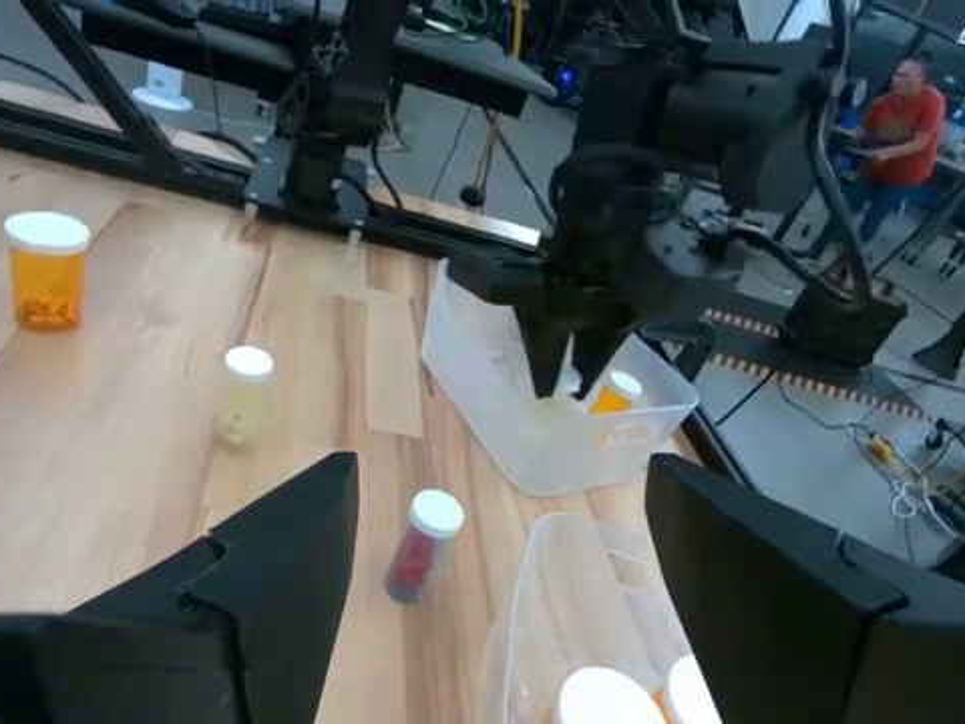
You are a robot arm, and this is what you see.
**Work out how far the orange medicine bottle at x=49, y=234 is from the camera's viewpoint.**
The camera is 394 millimetres from the orange medicine bottle at x=49, y=234.

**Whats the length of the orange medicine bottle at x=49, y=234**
About 75 millimetres, I think.

